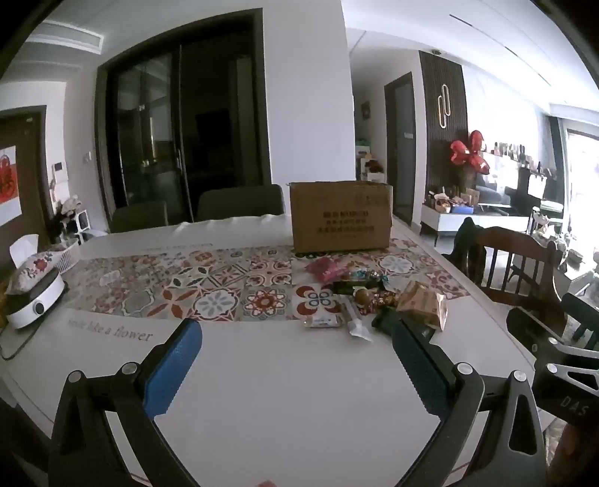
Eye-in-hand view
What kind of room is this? It looks like a dining area in a home, opening onto another bright room.
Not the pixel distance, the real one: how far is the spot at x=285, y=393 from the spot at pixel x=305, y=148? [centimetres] The actual distance between the spot at x=285, y=393 and the spot at pixel x=305, y=148 is close to 150.2cm.
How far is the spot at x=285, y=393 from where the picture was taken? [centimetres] The spot at x=285, y=393 sits 22.2cm from the camera.
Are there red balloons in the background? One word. Yes
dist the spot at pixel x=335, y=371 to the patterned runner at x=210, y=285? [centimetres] The spot at pixel x=335, y=371 and the patterned runner at x=210, y=285 sit about 30.0cm from each other.
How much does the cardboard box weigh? I can't tell the box's weight from the photo.
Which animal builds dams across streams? The beaver
